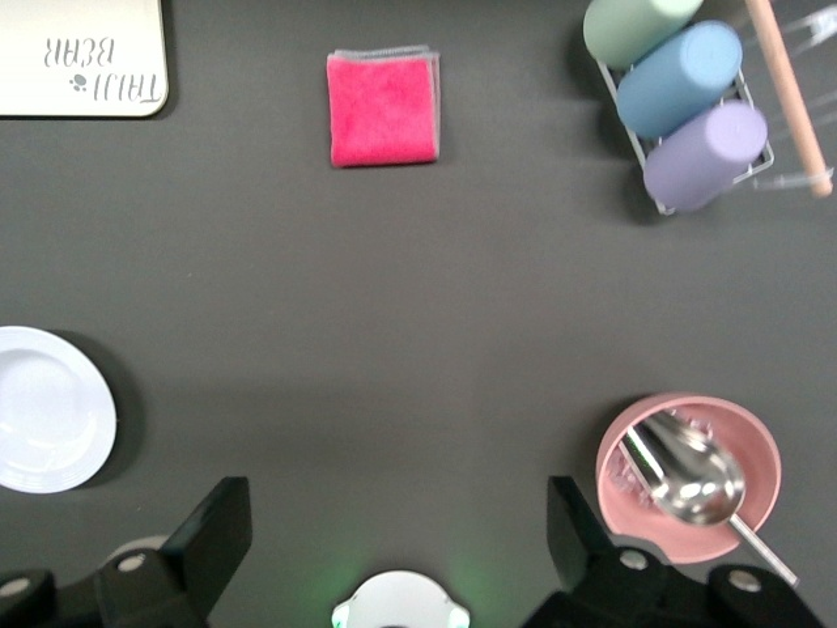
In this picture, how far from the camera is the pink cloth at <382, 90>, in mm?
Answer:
550
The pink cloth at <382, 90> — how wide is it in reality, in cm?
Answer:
11.8
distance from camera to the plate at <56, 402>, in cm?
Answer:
65.0
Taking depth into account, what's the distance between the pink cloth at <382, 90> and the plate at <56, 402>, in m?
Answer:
0.568
